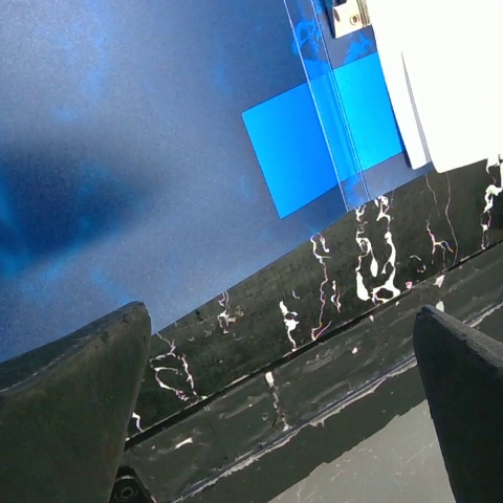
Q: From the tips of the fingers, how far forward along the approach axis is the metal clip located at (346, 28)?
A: 206 mm
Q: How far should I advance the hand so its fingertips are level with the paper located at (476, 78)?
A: 221 mm
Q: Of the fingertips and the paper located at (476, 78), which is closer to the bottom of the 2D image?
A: The fingertips
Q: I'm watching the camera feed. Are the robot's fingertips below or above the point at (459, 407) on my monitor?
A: Above
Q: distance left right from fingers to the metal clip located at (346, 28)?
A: Right 39 mm
